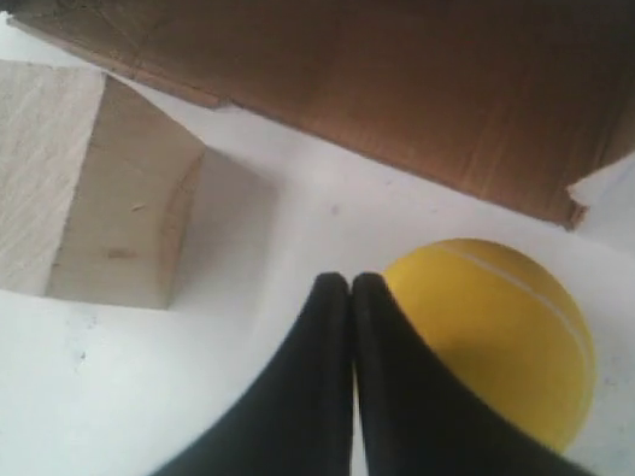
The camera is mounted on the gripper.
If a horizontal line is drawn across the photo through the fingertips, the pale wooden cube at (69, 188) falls above it.
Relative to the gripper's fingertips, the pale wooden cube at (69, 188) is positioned 72 millimetres left, 19 millimetres up and 49 millimetres forward.
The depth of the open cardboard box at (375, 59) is 211 millimetres.
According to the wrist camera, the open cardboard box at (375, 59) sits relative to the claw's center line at 45 millimetres up.
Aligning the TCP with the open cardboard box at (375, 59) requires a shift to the right.
